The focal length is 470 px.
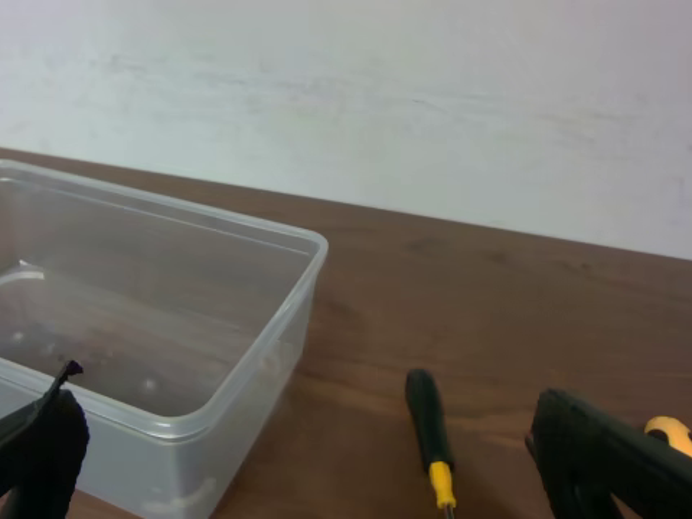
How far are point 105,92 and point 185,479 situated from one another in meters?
0.582

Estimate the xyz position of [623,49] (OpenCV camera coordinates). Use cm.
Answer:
(28.0, -21.3, 49.6)

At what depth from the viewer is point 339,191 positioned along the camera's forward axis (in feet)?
2.039

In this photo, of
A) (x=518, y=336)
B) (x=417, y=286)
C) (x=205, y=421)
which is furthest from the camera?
(x=417, y=286)

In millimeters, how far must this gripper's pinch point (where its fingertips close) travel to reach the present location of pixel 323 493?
199

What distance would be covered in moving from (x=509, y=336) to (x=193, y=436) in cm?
31.6

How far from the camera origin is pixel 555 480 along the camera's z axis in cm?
9.1

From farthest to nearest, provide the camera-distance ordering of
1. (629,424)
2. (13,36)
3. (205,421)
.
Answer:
(13,36), (629,424), (205,421)

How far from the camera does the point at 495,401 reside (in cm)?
34.9

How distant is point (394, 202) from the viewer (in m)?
0.618

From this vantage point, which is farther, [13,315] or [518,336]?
[518,336]

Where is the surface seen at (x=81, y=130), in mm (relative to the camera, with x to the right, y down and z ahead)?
(-382, -187, 640)

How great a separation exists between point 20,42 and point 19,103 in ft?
0.288

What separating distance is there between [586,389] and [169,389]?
310 mm

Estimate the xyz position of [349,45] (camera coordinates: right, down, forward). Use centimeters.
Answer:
(0.3, -24.2, 52.9)

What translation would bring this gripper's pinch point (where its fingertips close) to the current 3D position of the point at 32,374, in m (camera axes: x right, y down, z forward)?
(-0.125, 0.015, 0.093)

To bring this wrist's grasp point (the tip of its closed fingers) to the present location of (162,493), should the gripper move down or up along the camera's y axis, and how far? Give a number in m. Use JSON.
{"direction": "down", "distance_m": 0.073}

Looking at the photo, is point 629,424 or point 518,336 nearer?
point 629,424

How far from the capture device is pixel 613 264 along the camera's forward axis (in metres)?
0.563

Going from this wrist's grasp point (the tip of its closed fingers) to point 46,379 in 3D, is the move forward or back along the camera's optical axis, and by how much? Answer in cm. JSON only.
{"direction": "forward", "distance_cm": 9.2}

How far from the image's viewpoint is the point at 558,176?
570 millimetres

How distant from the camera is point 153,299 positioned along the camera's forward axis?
15.02 inches

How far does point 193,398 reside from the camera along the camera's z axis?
0.311 meters

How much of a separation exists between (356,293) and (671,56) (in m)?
0.395

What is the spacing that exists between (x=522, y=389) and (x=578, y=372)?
59mm

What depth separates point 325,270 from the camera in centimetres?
47.7

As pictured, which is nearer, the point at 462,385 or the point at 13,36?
the point at 462,385
